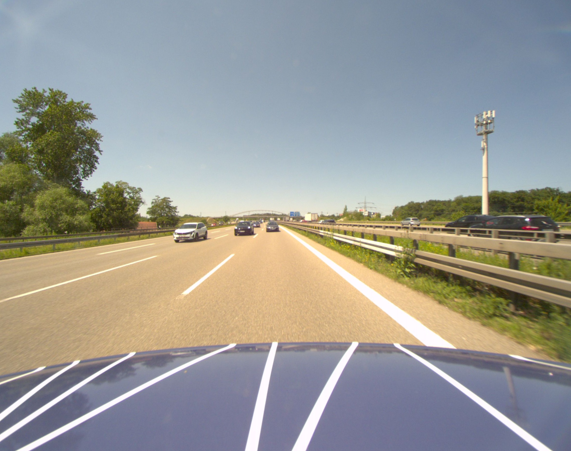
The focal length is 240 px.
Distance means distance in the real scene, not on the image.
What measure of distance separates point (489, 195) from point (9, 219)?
110855 millimetres

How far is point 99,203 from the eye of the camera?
52.7 metres

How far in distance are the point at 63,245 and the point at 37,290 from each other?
1466 centimetres

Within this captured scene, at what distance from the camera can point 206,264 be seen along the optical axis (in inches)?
373

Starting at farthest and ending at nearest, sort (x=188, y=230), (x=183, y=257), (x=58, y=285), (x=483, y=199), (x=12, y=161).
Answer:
(x=483, y=199) > (x=12, y=161) > (x=188, y=230) > (x=183, y=257) > (x=58, y=285)

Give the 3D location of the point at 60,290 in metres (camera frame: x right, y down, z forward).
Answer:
(-5.98, 1.72, 6.03)

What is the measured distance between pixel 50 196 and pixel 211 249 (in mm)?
38280

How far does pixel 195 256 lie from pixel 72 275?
15.5ft

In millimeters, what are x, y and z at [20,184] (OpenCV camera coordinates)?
(-40485, -6247, 34269)

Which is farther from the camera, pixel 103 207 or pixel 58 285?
pixel 103 207

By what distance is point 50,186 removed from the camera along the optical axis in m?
37.8

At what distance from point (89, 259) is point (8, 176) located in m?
39.8

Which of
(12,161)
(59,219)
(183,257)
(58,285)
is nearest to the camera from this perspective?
(58,285)

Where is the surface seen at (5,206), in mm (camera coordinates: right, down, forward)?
(-39817, -2702, 31790)

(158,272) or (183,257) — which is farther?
(183,257)

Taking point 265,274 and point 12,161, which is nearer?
point 265,274

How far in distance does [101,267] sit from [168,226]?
60447mm

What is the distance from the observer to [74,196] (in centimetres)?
3959

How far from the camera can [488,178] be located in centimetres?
7575

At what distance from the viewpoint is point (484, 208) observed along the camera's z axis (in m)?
76.3

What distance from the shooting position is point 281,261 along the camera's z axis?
9.70 meters

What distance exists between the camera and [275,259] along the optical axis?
10.3 meters

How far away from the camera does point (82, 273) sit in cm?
817
